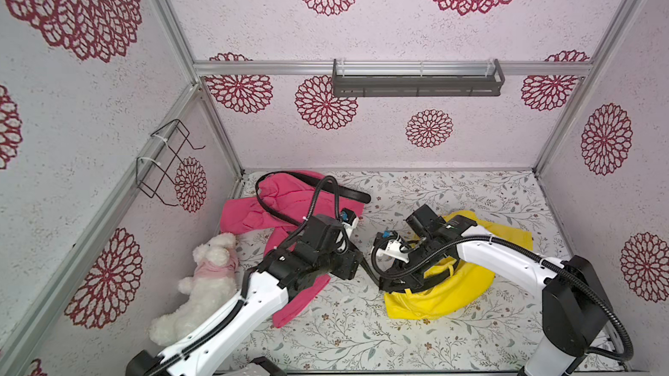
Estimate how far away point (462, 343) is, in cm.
83.6
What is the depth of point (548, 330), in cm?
50.0
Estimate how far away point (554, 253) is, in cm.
100.8
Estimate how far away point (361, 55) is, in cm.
92.6
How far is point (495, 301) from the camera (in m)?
0.902
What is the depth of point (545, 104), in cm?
106.8
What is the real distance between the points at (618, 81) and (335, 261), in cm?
90.7
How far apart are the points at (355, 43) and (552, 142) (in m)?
0.778
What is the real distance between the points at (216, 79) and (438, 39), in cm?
67.6
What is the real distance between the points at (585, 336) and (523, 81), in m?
0.810
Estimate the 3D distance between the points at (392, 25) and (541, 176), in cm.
83.2
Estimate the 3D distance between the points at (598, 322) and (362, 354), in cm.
54.3
